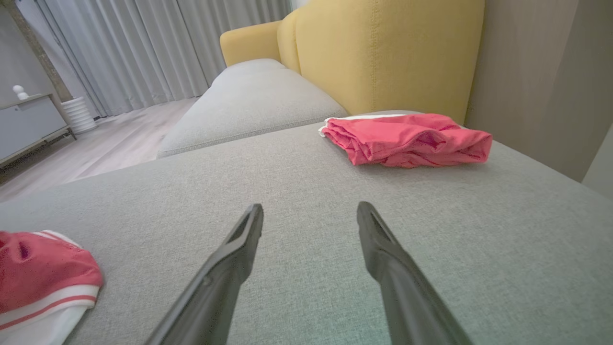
the red garment @ 418,139 distance to camera	25.6 centimeters
the red garment @ 418,139 length estimate	17.1 centimeters
range to the yellow backrest @ 386,51	54.0 centimeters
